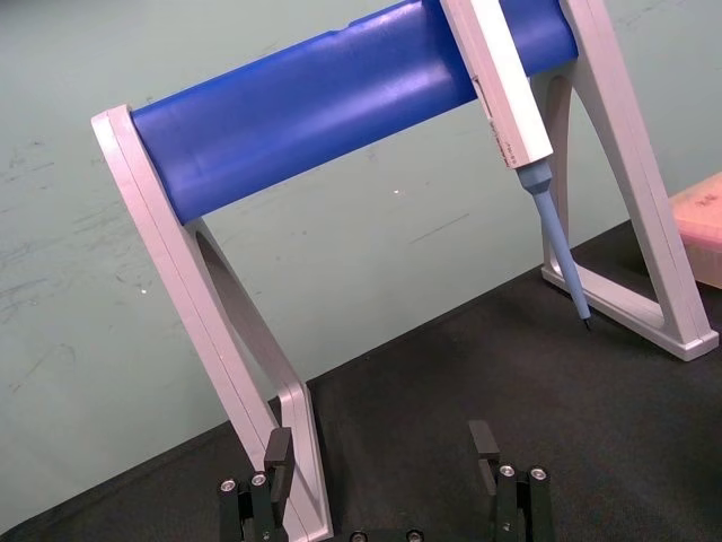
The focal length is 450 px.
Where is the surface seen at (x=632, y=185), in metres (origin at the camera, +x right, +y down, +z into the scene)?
(0.163, -0.052, 0.271)

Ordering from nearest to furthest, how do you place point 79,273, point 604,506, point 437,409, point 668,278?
1. point 604,506
2. point 668,278
3. point 437,409
4. point 79,273

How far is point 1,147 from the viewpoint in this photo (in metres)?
0.563

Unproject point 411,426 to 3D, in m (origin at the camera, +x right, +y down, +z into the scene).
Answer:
(0.034, 0.113, 0.326)

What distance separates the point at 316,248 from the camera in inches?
26.96

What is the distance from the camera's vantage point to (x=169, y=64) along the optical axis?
57.8 centimetres

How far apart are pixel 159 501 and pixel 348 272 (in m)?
0.425

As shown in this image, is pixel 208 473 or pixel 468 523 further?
pixel 208 473

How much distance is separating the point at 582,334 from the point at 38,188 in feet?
2.167

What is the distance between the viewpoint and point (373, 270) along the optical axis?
2.343ft

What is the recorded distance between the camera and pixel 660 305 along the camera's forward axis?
0.965 feet

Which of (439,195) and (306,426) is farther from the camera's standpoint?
(439,195)

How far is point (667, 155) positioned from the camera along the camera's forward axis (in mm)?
781

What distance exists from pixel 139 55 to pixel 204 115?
414mm

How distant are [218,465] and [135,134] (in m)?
0.260

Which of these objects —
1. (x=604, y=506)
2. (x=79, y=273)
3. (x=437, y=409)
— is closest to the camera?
(x=604, y=506)

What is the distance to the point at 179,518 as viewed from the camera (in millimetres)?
322

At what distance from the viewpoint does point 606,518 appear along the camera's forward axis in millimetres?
215

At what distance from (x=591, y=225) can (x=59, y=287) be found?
0.847 metres

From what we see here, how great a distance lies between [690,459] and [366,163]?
1.745 ft

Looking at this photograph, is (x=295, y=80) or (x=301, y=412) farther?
(x=301, y=412)

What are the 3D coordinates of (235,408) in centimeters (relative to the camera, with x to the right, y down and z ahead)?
(-7.6, 8.0, 26.2)

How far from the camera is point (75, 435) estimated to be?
70.3 centimetres
